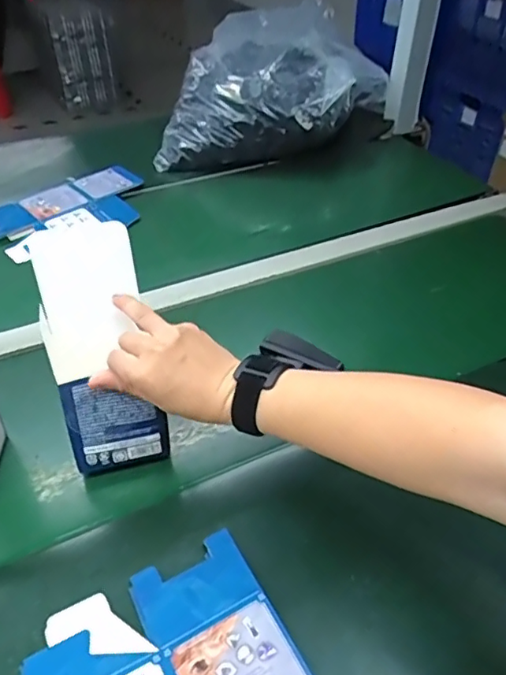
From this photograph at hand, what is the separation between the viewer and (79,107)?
99.90 inches

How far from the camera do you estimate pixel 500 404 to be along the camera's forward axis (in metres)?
0.32

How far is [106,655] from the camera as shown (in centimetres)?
36.3

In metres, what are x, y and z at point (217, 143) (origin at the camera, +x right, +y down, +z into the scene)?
(-0.054, -0.298, 0.864)

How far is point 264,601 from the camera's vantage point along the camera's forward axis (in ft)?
1.27

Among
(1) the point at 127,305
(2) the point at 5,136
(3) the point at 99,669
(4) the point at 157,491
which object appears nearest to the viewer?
(3) the point at 99,669

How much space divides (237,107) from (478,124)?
1.49 metres

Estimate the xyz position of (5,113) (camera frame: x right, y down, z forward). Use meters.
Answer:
(-1.068, -0.966, 2.420)

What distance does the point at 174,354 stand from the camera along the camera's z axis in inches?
15.80

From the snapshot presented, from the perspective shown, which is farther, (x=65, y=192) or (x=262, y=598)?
(x=65, y=192)

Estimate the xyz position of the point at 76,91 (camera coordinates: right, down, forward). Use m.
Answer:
(-0.778, -1.080, 2.475)

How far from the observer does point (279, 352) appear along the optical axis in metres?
0.44

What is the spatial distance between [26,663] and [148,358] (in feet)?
0.70

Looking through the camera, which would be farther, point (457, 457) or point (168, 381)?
point (168, 381)

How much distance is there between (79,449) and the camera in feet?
1.50

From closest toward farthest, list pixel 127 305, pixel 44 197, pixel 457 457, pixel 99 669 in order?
1. pixel 457 457
2. pixel 99 669
3. pixel 127 305
4. pixel 44 197

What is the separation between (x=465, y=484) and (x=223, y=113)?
0.69 meters

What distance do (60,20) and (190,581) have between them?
252.0cm

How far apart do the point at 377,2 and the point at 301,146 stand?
1642 millimetres

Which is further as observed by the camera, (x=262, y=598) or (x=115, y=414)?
(x=115, y=414)

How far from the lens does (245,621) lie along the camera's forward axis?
37.8 centimetres

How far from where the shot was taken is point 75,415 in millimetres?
443

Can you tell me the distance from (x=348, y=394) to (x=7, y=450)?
0.33 m
